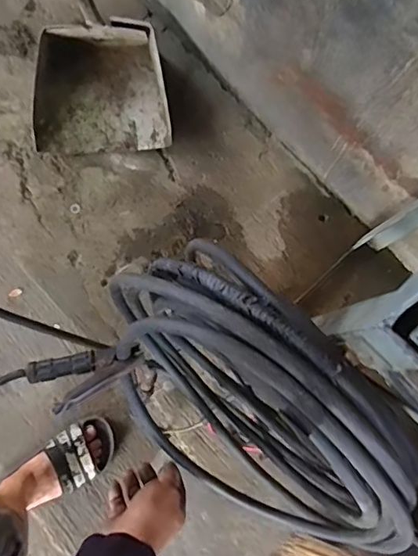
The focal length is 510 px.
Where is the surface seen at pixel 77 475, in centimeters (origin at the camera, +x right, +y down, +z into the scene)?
(-26.8, 39.8, 104.4)

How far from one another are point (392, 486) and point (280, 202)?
66.0 cm

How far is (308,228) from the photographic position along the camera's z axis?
97.2 centimetres

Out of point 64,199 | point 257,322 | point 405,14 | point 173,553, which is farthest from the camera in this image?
point 64,199

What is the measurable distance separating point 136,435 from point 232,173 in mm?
596

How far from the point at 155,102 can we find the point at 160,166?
0.13 m

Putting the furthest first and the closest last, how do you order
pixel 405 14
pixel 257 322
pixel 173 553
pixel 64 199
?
pixel 64 199 → pixel 173 553 → pixel 405 14 → pixel 257 322

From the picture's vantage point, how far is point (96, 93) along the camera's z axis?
99.8 centimetres

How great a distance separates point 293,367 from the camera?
1.211 ft

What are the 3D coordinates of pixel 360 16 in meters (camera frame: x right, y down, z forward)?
(0.180, -0.315, 0.610)

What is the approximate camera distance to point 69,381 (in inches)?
44.45

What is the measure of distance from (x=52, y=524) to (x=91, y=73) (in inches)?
36.36

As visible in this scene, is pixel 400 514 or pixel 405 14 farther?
pixel 405 14

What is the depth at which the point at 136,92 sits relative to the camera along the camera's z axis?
1002 millimetres

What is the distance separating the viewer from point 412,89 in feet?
2.06

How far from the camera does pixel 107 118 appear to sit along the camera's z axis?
3.264 feet

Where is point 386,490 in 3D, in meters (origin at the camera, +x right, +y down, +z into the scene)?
(0.133, 0.159, 0.396)

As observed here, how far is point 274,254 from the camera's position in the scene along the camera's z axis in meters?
0.96

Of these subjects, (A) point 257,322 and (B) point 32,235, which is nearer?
(A) point 257,322

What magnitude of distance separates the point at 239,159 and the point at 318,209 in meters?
0.18

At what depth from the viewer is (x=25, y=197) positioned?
37.80 inches

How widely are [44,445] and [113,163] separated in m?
0.61

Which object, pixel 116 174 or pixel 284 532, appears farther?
pixel 116 174
